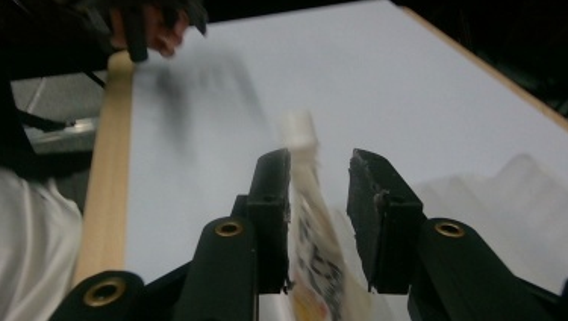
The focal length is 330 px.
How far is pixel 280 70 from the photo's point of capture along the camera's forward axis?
1.636 ft

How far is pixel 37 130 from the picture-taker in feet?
4.654

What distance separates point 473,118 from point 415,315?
1.302 feet

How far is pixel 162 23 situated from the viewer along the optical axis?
0.396m

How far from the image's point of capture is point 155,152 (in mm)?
385

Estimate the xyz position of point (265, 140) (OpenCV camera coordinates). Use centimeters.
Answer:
(-2.1, -2.4, 39.2)

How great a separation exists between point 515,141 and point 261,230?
0.402m

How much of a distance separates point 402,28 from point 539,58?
1217mm

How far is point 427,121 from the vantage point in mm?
402

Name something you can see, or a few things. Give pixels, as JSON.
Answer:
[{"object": "pouch", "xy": [311, 232]}]

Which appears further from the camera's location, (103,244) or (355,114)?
(355,114)

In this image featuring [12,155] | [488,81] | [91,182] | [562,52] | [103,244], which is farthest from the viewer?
[562,52]

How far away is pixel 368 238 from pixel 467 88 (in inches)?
17.58

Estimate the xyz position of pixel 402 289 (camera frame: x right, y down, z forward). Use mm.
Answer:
(29, 31, 79)

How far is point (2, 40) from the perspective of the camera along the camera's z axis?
430mm

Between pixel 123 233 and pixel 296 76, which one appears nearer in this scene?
pixel 123 233

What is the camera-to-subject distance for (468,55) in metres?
0.518

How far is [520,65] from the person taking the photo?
147.0 centimetres
